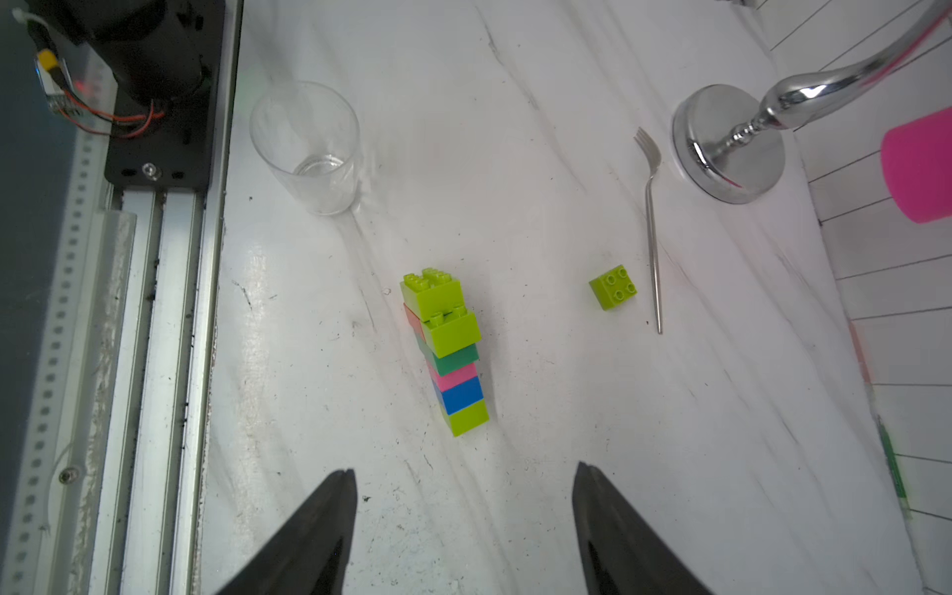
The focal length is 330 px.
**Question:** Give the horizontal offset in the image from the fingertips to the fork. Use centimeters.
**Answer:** 21.1 to the right

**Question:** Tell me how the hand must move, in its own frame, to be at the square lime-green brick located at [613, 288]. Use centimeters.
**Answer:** 14.7 to the right; 5.2 down; 24.0 forward

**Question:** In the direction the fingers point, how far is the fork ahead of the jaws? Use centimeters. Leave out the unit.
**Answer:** 37.4

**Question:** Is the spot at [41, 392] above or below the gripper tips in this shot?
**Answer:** above

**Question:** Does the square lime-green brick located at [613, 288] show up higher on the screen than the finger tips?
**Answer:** yes

